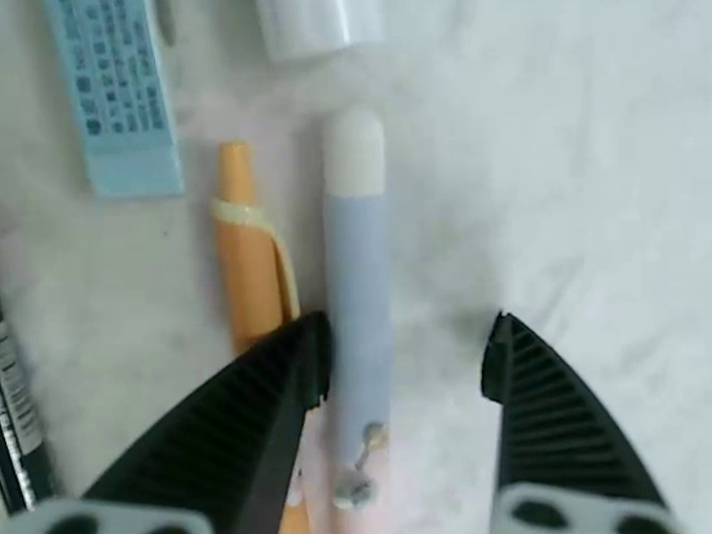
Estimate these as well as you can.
Judging by eye, the surface at (22, 176) is 0.130 meters from the camera.
From the lens, the surface at (638, 153) is about 0.131 meters away.
The clip pen seen at (252, 263) is at a depth of 0.131 meters.
